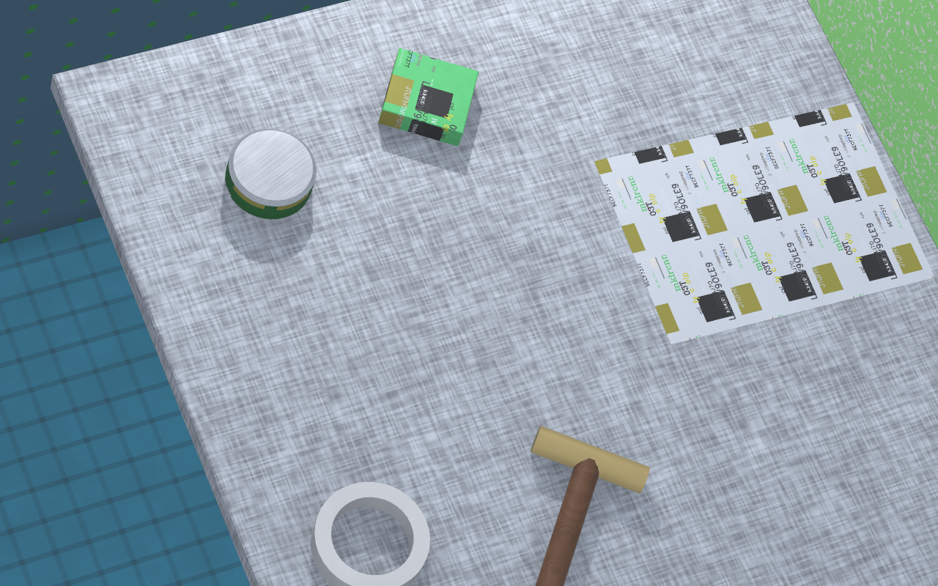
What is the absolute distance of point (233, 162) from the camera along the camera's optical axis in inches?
103.93

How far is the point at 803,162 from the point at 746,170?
63mm

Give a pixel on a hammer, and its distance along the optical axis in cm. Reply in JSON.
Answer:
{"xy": [579, 493], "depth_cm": 256.6}

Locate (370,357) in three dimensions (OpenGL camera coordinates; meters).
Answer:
(-0.093, -0.061, -2.614)

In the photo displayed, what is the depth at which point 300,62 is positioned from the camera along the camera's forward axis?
2.747 metres

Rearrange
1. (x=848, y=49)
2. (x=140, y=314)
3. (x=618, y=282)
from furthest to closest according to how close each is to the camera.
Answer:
(x=140, y=314), (x=848, y=49), (x=618, y=282)

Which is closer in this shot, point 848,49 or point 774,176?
point 774,176

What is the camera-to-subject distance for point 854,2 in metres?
2.973

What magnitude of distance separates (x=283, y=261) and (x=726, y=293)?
17.31 inches

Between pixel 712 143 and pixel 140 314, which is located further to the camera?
pixel 140 314

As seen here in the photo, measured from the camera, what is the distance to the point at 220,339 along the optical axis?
2.591 m

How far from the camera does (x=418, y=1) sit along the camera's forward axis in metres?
2.808

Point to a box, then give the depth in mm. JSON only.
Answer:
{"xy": [429, 97], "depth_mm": 2728}

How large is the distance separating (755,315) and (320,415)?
0.454 m

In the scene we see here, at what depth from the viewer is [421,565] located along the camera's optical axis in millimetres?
2503

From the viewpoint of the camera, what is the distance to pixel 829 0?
3.021 m

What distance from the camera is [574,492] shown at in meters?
2.567

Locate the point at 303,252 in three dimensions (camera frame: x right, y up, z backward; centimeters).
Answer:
(-15.8, 3.9, -265.1)

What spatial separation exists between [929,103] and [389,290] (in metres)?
0.635
